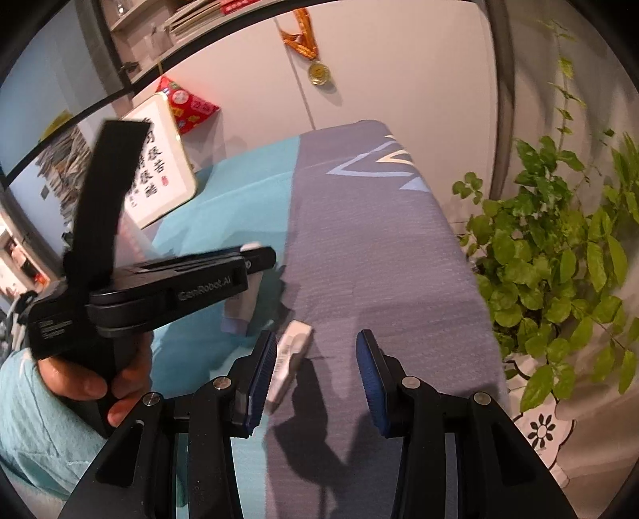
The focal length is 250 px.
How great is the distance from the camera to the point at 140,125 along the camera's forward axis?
0.256ft

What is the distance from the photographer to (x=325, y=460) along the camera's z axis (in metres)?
0.109

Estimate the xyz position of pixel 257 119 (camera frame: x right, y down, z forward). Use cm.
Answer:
(-16.7, -42.2, 57.2)

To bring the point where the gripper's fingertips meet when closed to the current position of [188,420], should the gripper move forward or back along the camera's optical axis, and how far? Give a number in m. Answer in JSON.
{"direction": "back", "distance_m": 0.071}

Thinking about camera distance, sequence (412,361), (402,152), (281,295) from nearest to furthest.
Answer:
(412,361) < (281,295) < (402,152)

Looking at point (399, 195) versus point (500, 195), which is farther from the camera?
point (500, 195)

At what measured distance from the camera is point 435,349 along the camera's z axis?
5.27 inches

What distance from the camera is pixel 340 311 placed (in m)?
0.171

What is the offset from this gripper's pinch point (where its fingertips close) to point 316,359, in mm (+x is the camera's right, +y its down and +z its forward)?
(-2, 20, 24)

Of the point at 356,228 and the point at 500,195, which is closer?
the point at 356,228

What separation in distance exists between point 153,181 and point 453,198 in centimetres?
83.2

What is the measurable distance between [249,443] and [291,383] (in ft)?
0.166

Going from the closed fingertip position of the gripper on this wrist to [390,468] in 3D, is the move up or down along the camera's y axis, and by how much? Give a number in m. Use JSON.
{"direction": "down", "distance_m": 0.069}

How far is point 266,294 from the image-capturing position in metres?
0.201

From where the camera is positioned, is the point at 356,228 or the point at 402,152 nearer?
the point at 356,228

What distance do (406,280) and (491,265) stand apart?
1.215ft

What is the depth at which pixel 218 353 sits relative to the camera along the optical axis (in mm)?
175

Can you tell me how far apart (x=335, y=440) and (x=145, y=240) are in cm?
28.6

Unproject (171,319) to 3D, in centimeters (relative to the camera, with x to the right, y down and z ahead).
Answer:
(-6.4, 2.1, 9.2)

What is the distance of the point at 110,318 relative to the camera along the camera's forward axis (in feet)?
0.227

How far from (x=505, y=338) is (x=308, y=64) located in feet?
2.444

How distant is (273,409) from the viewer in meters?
0.137

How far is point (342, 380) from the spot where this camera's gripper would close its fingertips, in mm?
34

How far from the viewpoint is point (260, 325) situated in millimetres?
182

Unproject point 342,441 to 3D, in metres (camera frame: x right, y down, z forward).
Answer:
(0.014, 0.095, 0.115)

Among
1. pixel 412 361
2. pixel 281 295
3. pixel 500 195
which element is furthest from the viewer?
pixel 500 195

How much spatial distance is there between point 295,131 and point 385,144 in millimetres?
382
